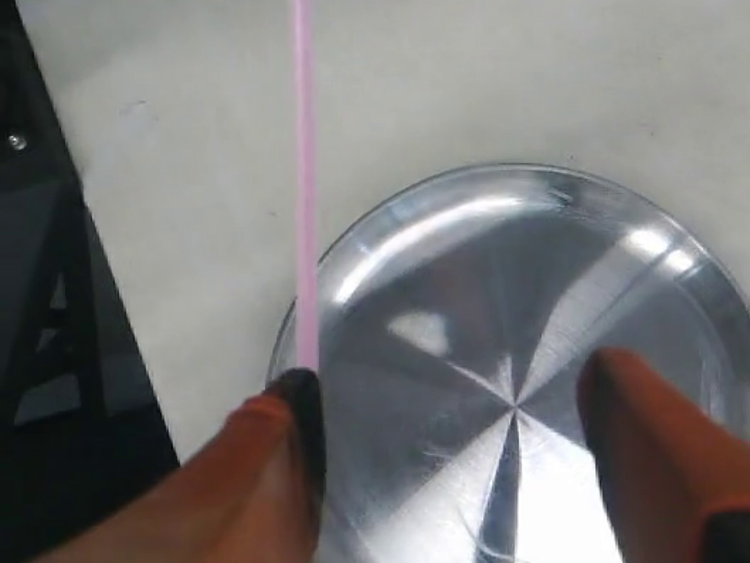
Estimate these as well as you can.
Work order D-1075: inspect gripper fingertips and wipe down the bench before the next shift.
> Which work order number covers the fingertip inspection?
D-1075
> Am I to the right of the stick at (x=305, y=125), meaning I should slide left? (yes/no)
yes
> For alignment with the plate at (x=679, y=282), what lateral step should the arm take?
It comes to 123 millimetres to the right.
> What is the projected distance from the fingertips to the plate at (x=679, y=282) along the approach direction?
237 millimetres from the fingertips.
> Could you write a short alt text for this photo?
A pink stick and a shiny round metal plate seen between two blurry gripper fingers.
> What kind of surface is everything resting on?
A pale, off-white surface
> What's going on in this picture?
A gripper with orange and black fingers is poised over a round, shiny metal plate, with a thin pink stick reaching down to the left finger and dark equipment at the left edge.
